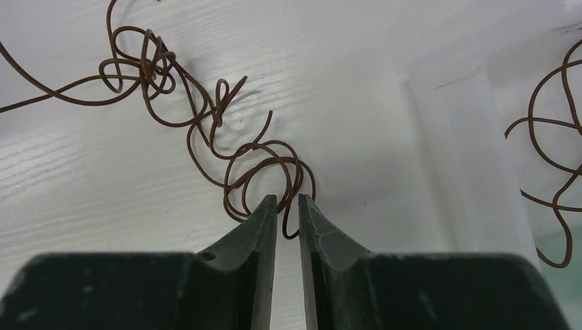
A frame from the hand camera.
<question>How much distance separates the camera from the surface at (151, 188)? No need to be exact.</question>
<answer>About 7 inches</answer>
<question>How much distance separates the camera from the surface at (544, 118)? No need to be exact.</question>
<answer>About 6 inches</answer>
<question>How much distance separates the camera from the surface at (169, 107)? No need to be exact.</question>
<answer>About 6 inches</answer>
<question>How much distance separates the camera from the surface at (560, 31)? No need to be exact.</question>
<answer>About 6 inches</answer>
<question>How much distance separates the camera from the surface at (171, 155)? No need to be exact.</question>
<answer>About 7 inches</answer>
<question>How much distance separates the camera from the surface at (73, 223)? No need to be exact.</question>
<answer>About 7 inches</answer>
